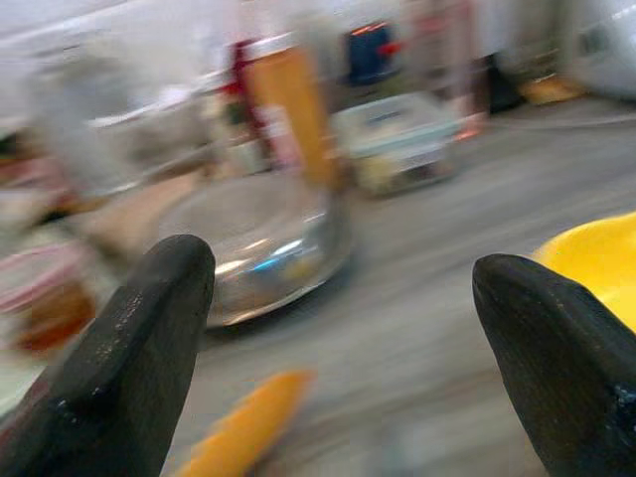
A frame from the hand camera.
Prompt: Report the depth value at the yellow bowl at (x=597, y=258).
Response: 19.9cm

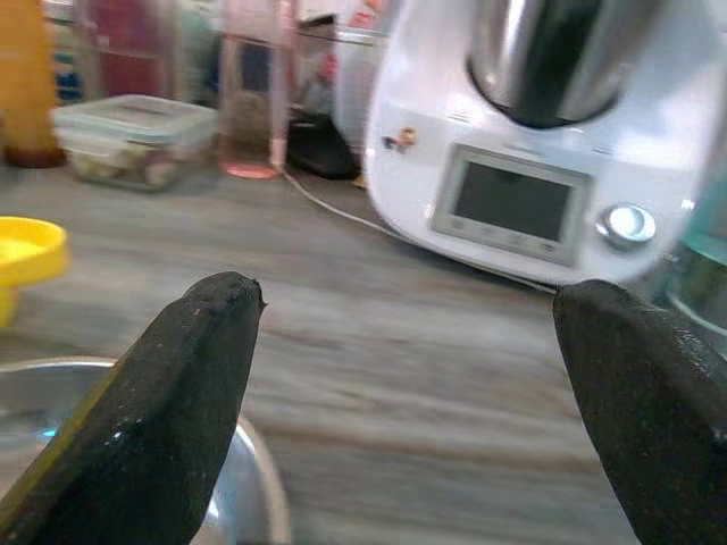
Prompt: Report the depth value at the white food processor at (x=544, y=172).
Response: 39.9cm

